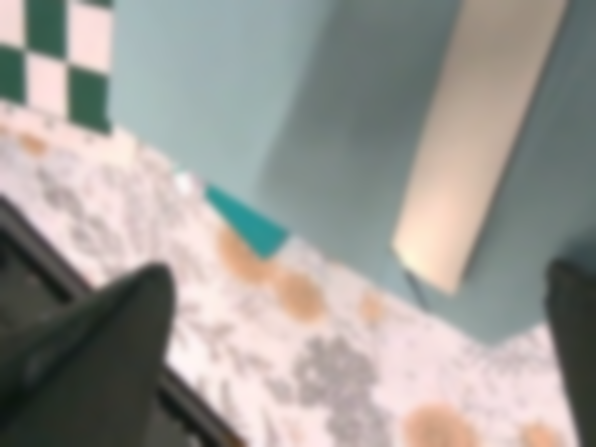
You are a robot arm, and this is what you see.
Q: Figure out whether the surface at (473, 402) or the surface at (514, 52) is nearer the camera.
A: the surface at (514, 52)
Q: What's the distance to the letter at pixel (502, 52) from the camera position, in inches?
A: 4.9 inches
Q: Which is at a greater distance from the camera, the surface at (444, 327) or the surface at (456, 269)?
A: the surface at (444, 327)
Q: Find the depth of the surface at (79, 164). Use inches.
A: 16.8 inches
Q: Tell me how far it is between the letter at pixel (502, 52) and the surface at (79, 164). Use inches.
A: 13.8 inches
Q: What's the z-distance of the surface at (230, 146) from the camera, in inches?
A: 6.9 inches
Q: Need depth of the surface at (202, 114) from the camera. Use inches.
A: 6.9 inches
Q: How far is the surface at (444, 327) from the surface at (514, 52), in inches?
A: 8.7 inches
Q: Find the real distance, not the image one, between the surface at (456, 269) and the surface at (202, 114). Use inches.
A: 3.1 inches
